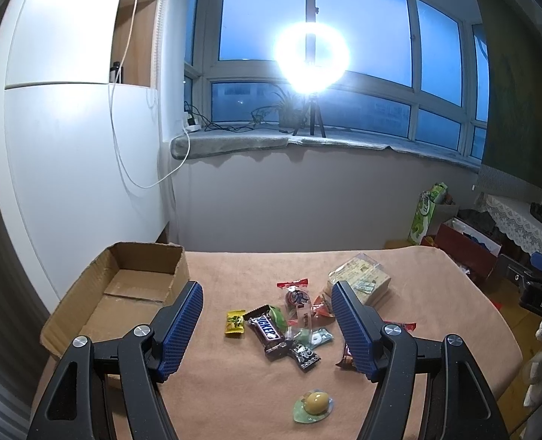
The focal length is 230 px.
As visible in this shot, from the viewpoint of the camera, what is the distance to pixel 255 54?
1.234 m

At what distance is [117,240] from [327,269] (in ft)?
1.636

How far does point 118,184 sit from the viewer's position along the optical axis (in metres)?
0.486

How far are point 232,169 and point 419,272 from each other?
2.208 feet

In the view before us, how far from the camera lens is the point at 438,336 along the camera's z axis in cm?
26.4

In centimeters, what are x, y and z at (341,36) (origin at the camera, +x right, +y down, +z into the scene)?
(51.3, -132.1, 120.7)

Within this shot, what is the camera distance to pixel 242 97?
1.368 m

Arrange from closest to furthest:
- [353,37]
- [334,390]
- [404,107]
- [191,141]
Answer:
[334,390]
[191,141]
[353,37]
[404,107]

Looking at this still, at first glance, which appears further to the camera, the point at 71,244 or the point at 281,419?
the point at 71,244

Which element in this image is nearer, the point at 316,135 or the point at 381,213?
the point at 316,135

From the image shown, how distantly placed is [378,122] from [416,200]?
881 mm

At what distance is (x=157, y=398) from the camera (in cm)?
4.5

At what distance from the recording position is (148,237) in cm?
67.5

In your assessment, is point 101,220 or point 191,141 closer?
point 101,220

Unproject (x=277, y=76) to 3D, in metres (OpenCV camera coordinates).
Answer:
(0.049, -0.936, 1.299)

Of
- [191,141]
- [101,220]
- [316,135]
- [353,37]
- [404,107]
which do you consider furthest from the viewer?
[404,107]

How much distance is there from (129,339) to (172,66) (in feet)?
3.262

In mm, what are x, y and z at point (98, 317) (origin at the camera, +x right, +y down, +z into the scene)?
(-282, 158, 273)

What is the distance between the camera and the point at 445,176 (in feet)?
2.864

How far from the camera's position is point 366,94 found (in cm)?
139.9

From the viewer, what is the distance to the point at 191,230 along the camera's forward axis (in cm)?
90.4

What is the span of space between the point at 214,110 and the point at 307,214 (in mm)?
1016

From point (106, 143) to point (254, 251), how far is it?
70.3cm
